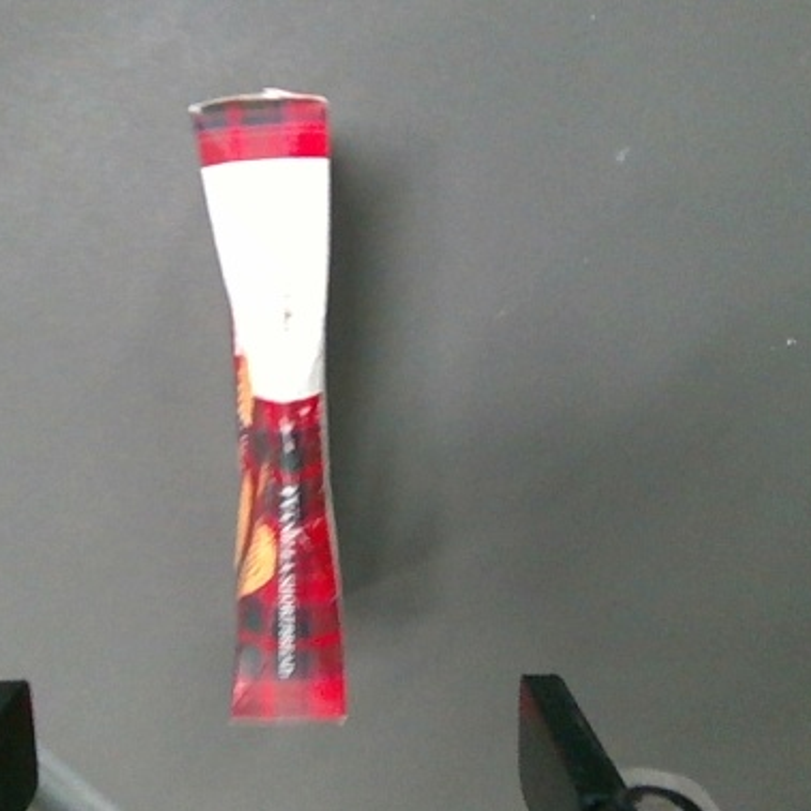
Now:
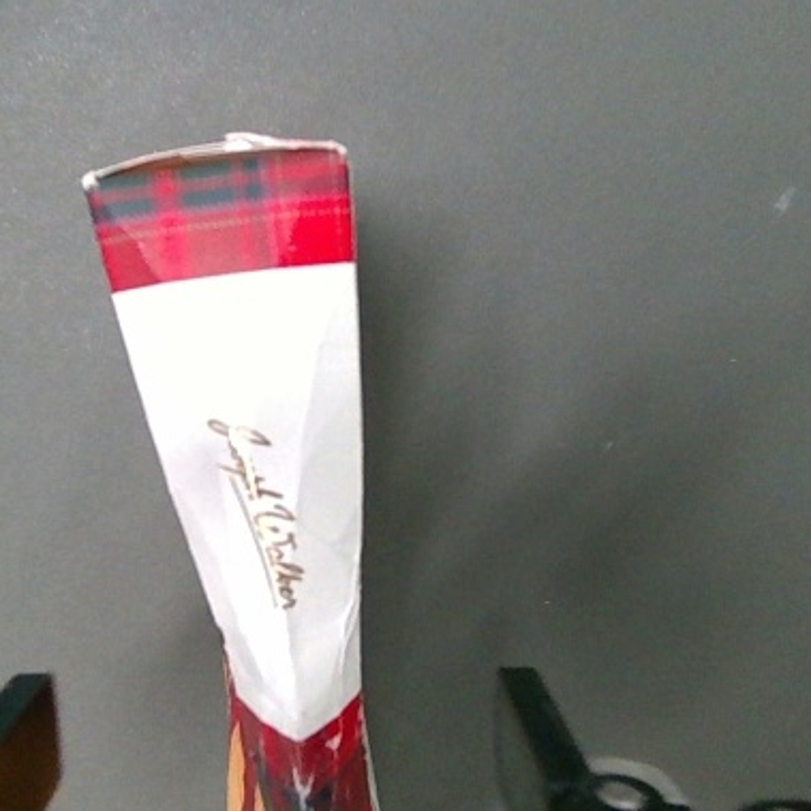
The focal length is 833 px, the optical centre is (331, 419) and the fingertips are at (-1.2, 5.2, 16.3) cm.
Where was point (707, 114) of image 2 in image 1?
[574, 94]
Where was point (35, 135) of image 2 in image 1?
[138, 87]
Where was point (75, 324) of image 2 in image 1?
[157, 212]
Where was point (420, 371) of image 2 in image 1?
[381, 254]
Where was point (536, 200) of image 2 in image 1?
[460, 144]
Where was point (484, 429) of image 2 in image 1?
[423, 296]
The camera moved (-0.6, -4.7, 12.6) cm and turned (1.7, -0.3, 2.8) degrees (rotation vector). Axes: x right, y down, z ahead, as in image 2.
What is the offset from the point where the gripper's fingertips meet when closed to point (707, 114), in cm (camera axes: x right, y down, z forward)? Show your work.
Match in image 1: (574, 94)
Lens distortion: small
With the camera's turn undone = (574, 94) rotated by (-1.7, 0.3, -2.8) degrees = (561, 110)
Shift in x = 561 - 707 = -146 px
Pixels from centre = 561 - 331 = 230 px
Depth = (focal length * move right - pixels from centre * move ahead) / shift = (833 * (-0.6) - 230 * 12.6) / (-146) = (-499.8 - 2898) / (-146) = -3397.8 / (-146) = 23.3 cm
Right of the camera = (x - centre x) * depth / focal length = (707 - 331) * 23.3 / 833 = 10.5 cm
Down from the camera = (y - centre y) * depth / focal length = (114 - 419) * 23.3 / 833 = -8.5 cm
From the fingertips = (right, down, depth) - fingertips = (10.5, -8.5, 23.3) - (-1.2, 5.2, 16.3) = (11.7, -13.7, 7.0) cm
Between the fingers? no
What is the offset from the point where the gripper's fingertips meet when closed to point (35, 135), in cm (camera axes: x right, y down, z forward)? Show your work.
Match in image 1: (138, 87)
Lens distortion: small
With the camera's turn undone = (138, 87) rotated by (-1.7, 0.3, -2.8) degrees = (130, 125)
Shift in x = 130 - 35 = 95 px
Pixels from centre = 130 - 331 = -201 px
Depth = (focal length * move right - pixels from centre * move ahead) / shift = (833 * (-0.6) - (-201) * 12.6) / 95 = (-499.8 - (-2532.6)) / 95 = 2032.8 / 95 = 21.4 cm
Right of the camera = (x - centre x) * depth / focal length = (35 - 331) * 21.4 / 833 = -7.6 cm
Down from the camera = (y - centre y) * depth / focal length = (135 - 419) * 21.4 / 833 = -7.3 cm
From the fingertips = (right, down, depth) - fingertips = (-7.6, -7.3, 21.4) - (-1.2, 5.2, 16.3) = (-6.4, -12.5, 5.1) cm
Between the fingers? no
